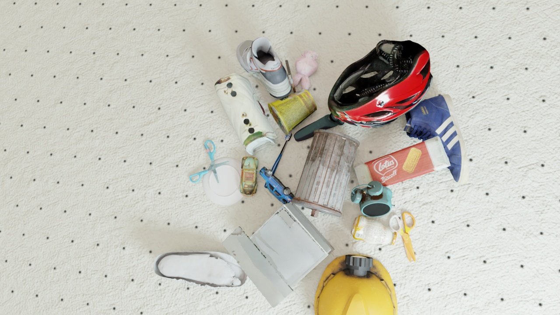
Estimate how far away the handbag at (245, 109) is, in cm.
107.7
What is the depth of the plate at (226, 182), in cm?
112.3
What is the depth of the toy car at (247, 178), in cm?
109.1
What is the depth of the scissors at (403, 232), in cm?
101.7
